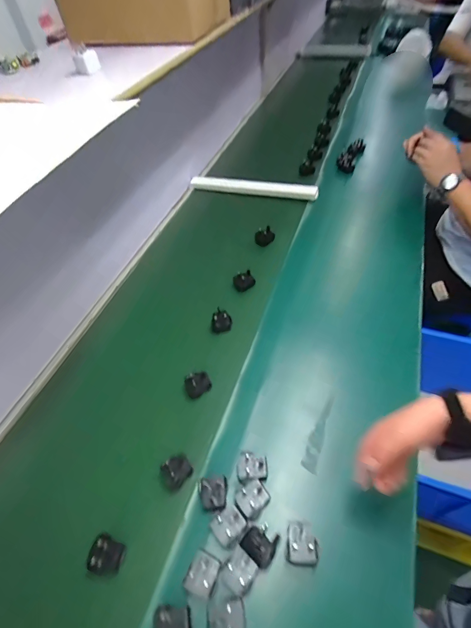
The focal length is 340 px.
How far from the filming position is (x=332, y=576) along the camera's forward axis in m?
0.515

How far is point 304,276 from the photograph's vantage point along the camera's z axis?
1.092m

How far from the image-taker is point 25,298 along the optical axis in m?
1.289

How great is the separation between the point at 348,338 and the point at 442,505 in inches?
20.60

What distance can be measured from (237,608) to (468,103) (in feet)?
5.346

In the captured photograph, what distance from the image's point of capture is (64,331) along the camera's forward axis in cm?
135.1

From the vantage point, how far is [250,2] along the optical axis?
2.917 feet

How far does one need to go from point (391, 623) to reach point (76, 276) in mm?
1341

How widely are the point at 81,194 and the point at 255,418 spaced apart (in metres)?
1.048

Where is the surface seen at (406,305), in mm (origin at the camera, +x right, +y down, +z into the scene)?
(533, -26, 1055)

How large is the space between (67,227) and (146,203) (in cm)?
30.1

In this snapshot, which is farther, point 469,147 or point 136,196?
point 136,196

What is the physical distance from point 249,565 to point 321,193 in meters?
1.160

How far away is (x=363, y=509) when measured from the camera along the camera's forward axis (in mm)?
551

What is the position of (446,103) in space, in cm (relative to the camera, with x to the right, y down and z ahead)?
(87.2, -87.0, 140.1)

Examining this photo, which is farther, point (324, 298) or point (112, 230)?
point (112, 230)

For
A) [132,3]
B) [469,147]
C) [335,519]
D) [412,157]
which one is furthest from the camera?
[469,147]

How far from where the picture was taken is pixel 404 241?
1029 mm

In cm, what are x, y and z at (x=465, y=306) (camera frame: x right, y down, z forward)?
(72.1, -2.3, 106.1)

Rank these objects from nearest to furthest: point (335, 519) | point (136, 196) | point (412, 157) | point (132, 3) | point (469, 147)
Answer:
1. point (335, 519)
2. point (132, 3)
3. point (412, 157)
4. point (469, 147)
5. point (136, 196)

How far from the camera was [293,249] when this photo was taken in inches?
42.49

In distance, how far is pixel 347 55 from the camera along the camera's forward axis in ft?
5.711

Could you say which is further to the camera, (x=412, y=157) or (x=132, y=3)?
(x=412, y=157)
